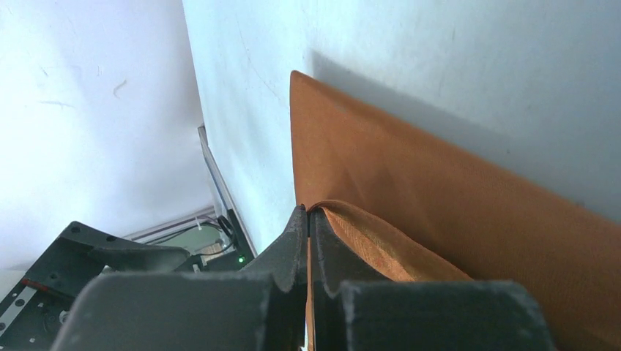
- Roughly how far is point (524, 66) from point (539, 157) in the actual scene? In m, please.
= 0.020
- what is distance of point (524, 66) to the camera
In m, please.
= 0.067
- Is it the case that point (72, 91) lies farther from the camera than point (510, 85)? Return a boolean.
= true
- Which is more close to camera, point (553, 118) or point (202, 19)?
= point (553, 118)
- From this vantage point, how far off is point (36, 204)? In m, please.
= 0.603
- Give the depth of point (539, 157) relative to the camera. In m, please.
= 0.070
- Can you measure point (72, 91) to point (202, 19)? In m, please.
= 0.315
